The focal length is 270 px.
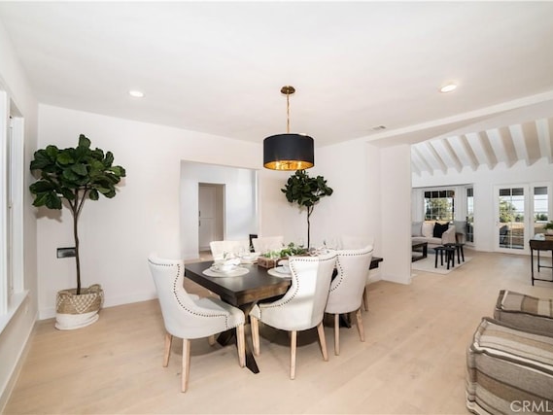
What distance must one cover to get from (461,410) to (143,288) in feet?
12.8

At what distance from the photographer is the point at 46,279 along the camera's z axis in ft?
10.9

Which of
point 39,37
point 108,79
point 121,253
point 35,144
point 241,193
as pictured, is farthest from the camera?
point 241,193

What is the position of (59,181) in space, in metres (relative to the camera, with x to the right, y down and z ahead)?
(-2.38, -0.29, 2.89)

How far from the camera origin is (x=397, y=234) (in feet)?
16.8

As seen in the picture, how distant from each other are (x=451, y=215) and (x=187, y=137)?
9.51 m

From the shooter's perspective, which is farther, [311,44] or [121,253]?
[121,253]

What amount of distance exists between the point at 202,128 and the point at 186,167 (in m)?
3.71

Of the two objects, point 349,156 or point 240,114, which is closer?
point 240,114

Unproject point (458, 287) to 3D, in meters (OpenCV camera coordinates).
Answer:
(3.14, 1.38, 4.75)

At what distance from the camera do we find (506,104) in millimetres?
3398

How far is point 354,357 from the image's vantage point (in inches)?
97.8

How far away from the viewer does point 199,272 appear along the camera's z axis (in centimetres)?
258

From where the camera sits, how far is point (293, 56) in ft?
7.63

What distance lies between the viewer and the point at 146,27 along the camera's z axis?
6.34 ft

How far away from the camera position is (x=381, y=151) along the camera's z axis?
5.37 metres

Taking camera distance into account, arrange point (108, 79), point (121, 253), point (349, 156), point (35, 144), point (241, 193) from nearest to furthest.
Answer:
point (108, 79)
point (35, 144)
point (121, 253)
point (349, 156)
point (241, 193)

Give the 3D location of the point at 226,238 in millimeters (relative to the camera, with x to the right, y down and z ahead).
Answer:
(-1566, 974, 8425)

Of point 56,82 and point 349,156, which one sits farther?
point 349,156

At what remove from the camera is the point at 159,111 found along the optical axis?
355cm

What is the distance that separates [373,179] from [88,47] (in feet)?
15.0

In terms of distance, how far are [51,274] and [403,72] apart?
4.67 meters

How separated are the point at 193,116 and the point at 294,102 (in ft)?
4.76
